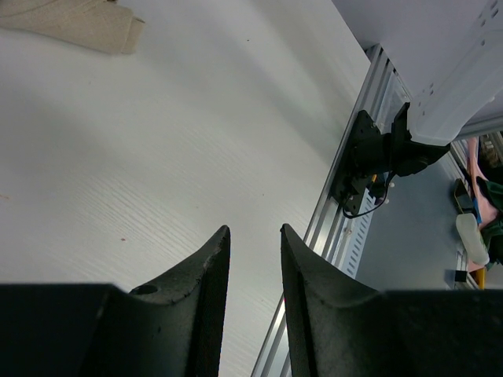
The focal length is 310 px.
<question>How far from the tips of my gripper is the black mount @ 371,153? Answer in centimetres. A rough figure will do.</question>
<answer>40</answer>
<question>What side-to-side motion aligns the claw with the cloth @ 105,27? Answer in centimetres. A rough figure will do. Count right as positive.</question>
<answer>-14</answer>
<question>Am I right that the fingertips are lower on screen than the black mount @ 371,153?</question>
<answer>yes</answer>
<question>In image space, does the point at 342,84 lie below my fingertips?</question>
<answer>no</answer>
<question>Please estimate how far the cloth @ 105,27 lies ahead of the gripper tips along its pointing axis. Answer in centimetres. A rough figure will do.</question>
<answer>23</answer>
